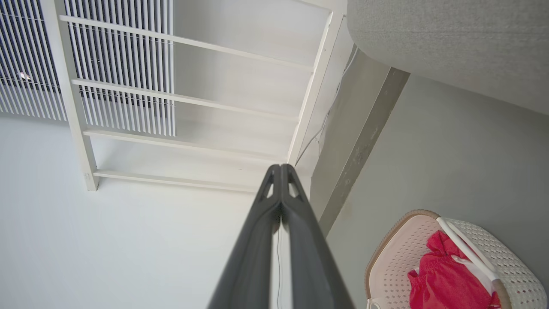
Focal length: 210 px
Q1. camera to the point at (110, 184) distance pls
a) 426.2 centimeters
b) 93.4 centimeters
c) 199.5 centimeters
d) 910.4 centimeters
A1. b

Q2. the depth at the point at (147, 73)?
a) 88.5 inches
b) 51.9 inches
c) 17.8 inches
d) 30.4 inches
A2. d

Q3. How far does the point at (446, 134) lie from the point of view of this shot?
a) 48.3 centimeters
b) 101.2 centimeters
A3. a

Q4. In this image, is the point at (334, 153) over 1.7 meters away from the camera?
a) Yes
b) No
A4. b

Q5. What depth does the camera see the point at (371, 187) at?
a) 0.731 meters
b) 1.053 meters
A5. a

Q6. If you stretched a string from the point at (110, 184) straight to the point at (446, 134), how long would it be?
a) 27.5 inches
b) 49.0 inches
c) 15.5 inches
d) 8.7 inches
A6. b

